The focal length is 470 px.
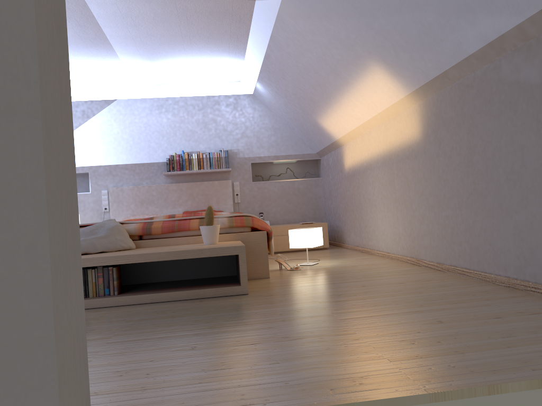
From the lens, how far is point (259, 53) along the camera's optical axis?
16.9 feet

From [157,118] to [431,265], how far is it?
4.41 metres

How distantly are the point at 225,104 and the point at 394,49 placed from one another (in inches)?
148

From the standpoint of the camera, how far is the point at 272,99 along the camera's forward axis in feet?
20.3

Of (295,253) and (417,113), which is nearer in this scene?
(417,113)

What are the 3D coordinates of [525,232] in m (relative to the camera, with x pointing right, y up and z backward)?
(1.30, -0.15, -2.40)

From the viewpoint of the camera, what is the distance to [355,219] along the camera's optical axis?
5299 mm

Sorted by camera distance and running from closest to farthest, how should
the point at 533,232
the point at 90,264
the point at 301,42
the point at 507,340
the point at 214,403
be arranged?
1. the point at 214,403
2. the point at 507,340
3. the point at 533,232
4. the point at 90,264
5. the point at 301,42

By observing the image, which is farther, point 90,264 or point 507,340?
point 90,264

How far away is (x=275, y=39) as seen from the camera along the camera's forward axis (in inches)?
178

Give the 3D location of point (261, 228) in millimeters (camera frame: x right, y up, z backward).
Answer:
(-72, -196, -3668)

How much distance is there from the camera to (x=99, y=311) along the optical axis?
269cm

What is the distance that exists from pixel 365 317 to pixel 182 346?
2.64 feet

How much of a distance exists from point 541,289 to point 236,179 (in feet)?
15.5

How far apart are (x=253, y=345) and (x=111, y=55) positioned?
175 inches

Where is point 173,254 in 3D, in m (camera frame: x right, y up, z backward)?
(-0.59, -0.32, -2.87)

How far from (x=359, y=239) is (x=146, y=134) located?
3.27 metres

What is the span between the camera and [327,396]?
1243 mm

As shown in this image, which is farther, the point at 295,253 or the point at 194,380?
the point at 295,253

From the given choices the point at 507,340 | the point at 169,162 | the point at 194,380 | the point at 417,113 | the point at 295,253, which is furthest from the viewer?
the point at 169,162

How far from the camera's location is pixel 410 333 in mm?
1777

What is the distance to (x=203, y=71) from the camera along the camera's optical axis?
6.05 m

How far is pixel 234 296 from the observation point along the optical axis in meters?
2.88
